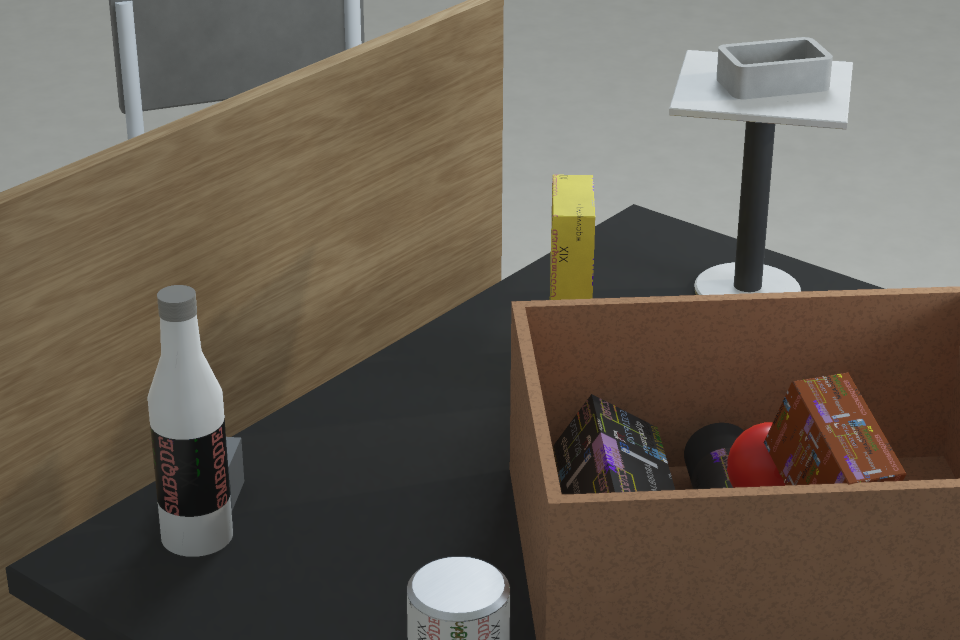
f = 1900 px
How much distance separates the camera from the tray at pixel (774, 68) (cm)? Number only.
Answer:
183
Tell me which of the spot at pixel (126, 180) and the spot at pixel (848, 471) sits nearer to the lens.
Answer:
spot at pixel (848, 471)
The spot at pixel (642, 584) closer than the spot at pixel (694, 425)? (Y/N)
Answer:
Y
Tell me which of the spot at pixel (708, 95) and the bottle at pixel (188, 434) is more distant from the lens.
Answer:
spot at pixel (708, 95)
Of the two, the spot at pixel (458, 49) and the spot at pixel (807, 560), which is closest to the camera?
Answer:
spot at pixel (807, 560)
